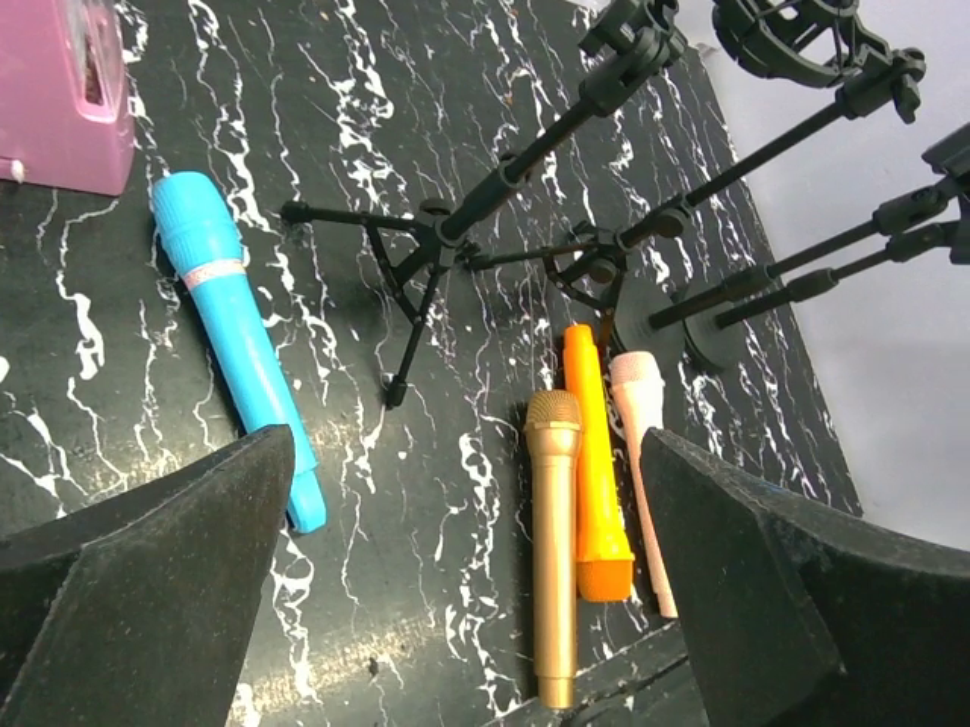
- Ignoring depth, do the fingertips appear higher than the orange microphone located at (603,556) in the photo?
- yes
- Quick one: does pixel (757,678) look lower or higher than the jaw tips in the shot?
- lower
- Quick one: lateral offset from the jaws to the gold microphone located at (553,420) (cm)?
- right: 6.4 centimeters
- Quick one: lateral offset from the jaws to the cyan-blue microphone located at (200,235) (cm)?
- left: 16.4 centimeters
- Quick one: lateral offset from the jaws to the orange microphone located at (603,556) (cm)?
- right: 10.1 centimeters
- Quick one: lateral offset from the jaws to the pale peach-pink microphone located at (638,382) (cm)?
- right: 15.0 centimeters
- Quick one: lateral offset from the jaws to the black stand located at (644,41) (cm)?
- right: 7.5 centimeters
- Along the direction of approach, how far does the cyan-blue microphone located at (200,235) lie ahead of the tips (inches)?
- 8.2 inches
